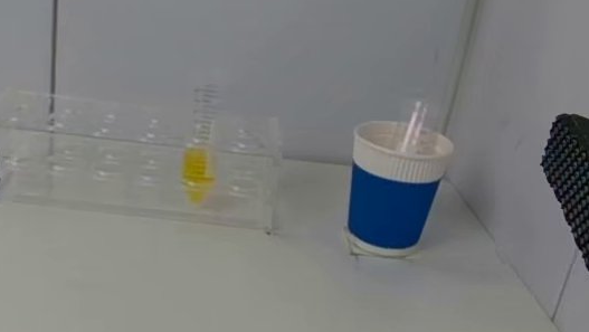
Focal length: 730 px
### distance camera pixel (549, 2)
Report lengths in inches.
approx. 23.4 inches

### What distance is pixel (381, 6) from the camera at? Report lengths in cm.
approx. 72.0 centimeters

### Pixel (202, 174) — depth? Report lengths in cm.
approx. 58.2 centimeters

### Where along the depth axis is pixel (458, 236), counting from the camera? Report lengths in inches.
approx. 25.6 inches

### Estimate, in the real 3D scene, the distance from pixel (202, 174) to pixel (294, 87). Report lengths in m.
approx. 0.196 meters

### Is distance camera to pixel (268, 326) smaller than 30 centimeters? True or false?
false

